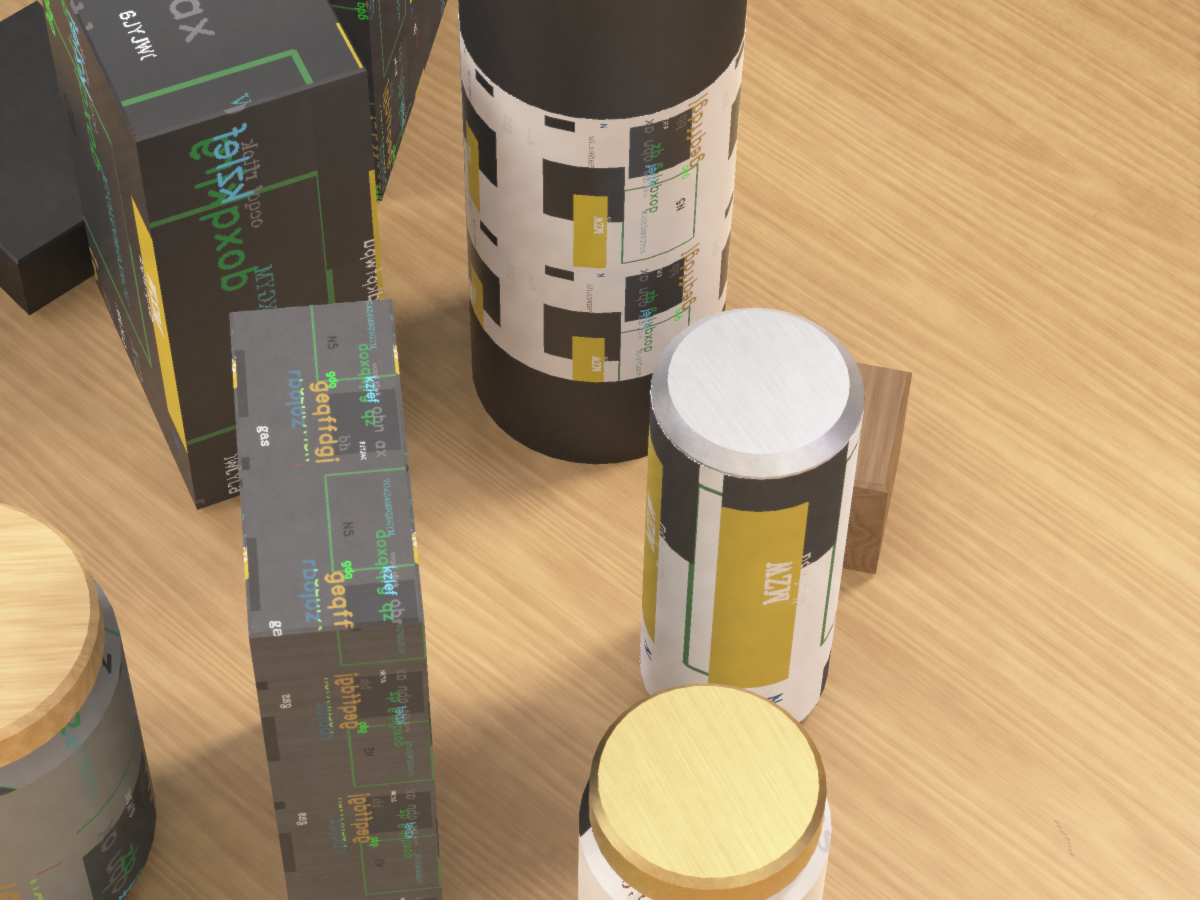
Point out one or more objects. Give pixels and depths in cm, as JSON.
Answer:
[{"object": "box", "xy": [215, 188], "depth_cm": 77.9}]

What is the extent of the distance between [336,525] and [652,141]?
17.0cm

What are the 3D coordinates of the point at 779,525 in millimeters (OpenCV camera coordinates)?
(45, 19, 749)

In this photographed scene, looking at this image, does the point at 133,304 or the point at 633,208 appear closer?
the point at 633,208

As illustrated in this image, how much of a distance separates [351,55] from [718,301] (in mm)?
150

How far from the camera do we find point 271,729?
0.68m

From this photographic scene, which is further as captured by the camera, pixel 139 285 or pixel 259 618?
pixel 139 285

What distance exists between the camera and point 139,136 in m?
0.75

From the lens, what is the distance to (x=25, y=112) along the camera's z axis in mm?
940

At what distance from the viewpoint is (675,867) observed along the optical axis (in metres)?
0.69

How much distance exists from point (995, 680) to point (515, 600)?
139mm

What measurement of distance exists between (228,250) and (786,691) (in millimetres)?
191

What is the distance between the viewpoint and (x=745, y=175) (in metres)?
0.96

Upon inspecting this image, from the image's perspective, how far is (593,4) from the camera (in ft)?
2.44

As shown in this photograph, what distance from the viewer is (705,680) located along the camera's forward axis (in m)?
0.81

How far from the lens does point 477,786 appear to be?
828 millimetres

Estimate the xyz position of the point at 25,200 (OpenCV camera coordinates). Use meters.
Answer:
(-0.175, -0.076, 0.919)
